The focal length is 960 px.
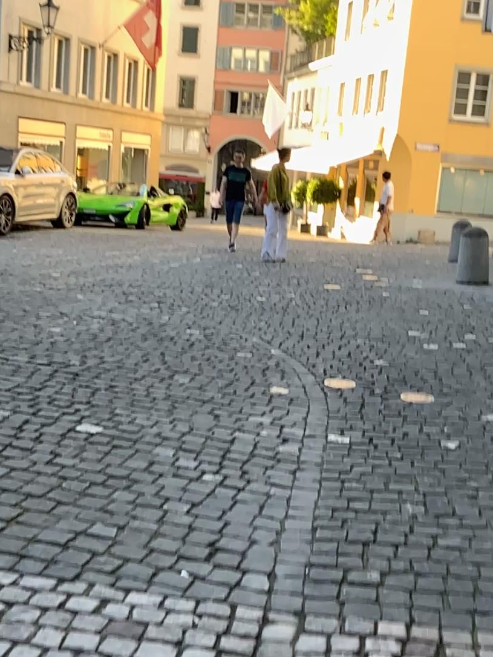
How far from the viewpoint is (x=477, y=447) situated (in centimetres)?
439

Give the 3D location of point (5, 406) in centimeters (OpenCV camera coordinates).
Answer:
(-113, 37, 459)

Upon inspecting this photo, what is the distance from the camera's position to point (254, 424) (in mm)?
4659

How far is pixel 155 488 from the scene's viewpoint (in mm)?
3680

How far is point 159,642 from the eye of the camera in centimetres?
254

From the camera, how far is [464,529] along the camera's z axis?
343 cm

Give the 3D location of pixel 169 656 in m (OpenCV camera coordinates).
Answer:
(-0.20, 0.84, 2.47)

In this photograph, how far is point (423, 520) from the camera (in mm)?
3508

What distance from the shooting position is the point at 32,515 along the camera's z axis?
129 inches

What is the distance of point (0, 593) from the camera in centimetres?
270

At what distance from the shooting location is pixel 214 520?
3415 millimetres
